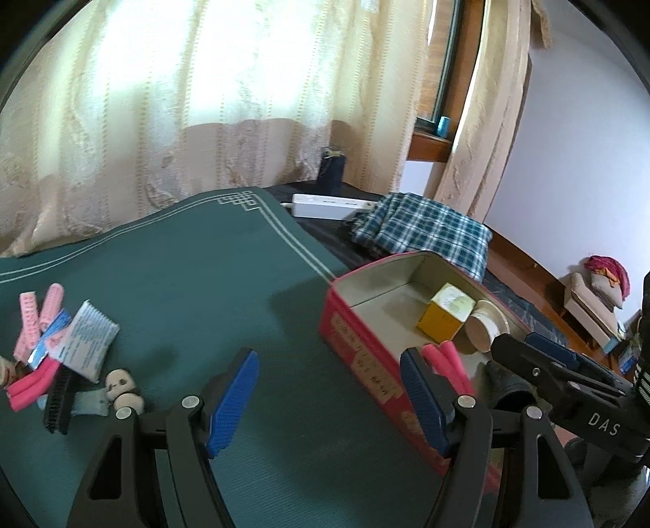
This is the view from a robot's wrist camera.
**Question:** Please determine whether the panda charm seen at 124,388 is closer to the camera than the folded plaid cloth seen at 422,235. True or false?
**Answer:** true

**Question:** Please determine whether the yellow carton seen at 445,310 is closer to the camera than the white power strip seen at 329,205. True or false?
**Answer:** true

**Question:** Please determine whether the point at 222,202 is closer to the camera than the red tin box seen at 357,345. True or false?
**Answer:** false

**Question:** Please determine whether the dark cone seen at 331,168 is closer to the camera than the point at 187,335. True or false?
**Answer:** false

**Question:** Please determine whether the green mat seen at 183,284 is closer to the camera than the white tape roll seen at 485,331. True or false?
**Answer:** false

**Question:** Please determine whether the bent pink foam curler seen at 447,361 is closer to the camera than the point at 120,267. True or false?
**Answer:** true

